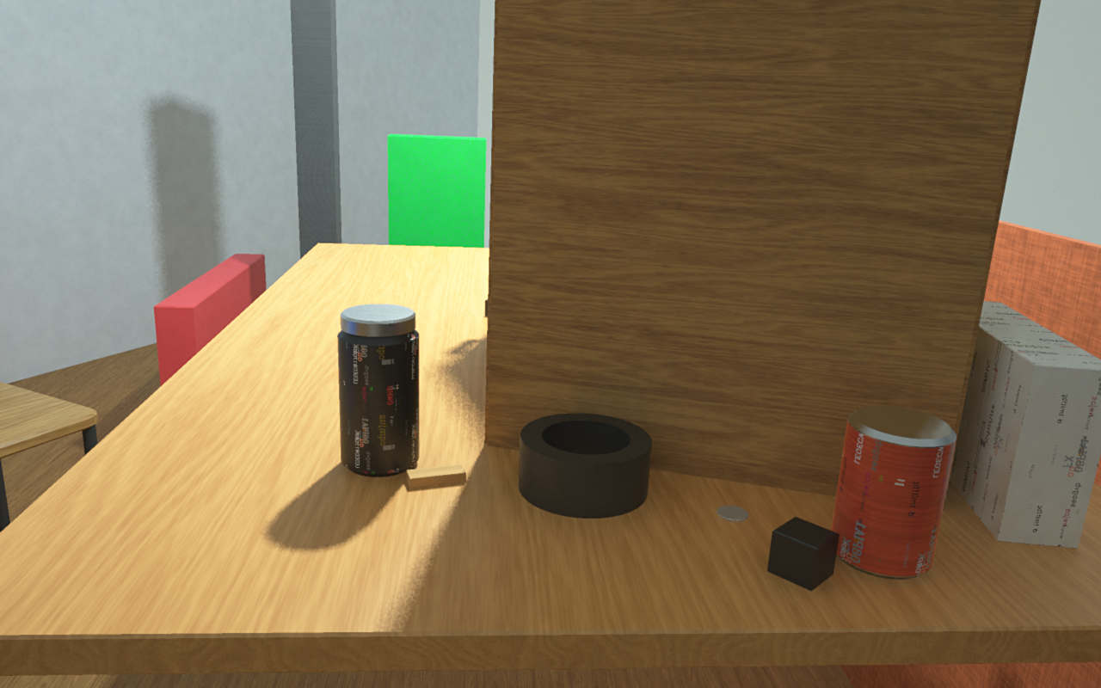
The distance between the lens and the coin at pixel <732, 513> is 70.1 cm.
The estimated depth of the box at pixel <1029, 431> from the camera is 65.2 cm.
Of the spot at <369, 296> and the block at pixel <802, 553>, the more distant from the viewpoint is the spot at <369, 296>.
